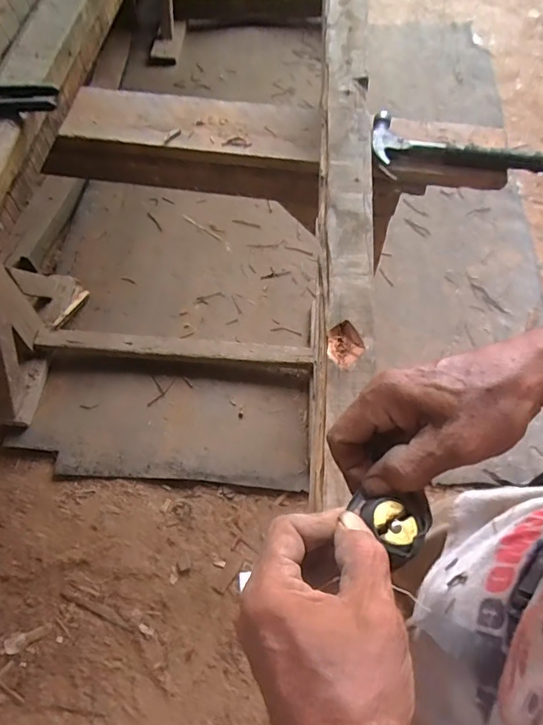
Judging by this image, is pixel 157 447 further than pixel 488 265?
No

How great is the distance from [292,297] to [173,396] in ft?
1.527

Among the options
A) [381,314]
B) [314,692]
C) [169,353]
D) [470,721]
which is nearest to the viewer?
[314,692]

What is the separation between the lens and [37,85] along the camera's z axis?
601 mm

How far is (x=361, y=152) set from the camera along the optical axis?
53.8 cm

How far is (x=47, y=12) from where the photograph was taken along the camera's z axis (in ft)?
2.211

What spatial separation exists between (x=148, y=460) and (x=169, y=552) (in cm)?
22.5

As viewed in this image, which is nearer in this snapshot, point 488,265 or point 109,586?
point 109,586

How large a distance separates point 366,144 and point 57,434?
3.356 feet

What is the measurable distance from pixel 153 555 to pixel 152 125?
3.012ft

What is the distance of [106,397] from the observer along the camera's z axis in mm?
1263

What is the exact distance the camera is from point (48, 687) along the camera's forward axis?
3.352ft

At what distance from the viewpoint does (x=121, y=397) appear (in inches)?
49.86

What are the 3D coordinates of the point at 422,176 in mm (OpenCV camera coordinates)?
(214, -263, 682)

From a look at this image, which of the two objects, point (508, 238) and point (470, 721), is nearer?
point (470, 721)

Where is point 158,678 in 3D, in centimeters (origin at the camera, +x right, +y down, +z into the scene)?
(-24.6, 68.5, 104.6)

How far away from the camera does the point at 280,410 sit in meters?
1.288

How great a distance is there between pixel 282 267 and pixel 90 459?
77.0 centimetres

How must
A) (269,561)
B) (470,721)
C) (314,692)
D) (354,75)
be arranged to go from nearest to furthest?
(314,692) → (269,561) → (470,721) → (354,75)

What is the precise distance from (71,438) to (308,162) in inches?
35.56

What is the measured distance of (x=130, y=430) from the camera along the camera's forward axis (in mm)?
1229

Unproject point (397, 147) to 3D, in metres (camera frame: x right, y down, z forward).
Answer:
(0.176, -0.299, 0.672)

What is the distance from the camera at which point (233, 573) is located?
3.697 ft
